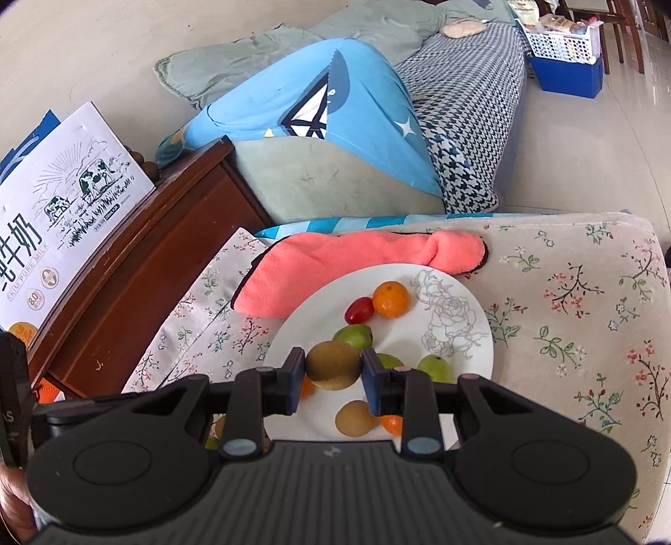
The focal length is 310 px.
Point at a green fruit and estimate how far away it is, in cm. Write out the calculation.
Pixel: (357, 336)
Opposite edges: (341, 328), (372, 342)
Span in the image = √((372 − 341)² + (342 − 328)²) = 34 px
Physical span ≈ 2.7 cm
Depth = focal length × physical span / span in the image = 310 × 2.7 / 34 = 24.6 cm
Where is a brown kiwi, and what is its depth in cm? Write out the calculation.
Pixel: (331, 362)
Opposite edges: (333, 341), (333, 390)
Span in the image = 390 − 341 = 49 px
Physical span ≈ 2.2 cm
Depth = focal length × physical span / span in the image = 310 × 2.2 / 49 = 13.9 cm
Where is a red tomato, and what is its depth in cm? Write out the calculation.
Pixel: (360, 311)
Opposite edges: (344, 313), (373, 307)
Span in the image = √((373 − 344)² + (313 − 307)²) = 30 px
Physical span ≈ 2.6 cm
Depth = focal length × physical span / span in the image = 310 × 2.6 / 30 = 26.9 cm
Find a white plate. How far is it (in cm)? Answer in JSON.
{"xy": [446, 320], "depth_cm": 24.1}
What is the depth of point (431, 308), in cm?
25.8
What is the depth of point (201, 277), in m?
0.45
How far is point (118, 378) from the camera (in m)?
0.37
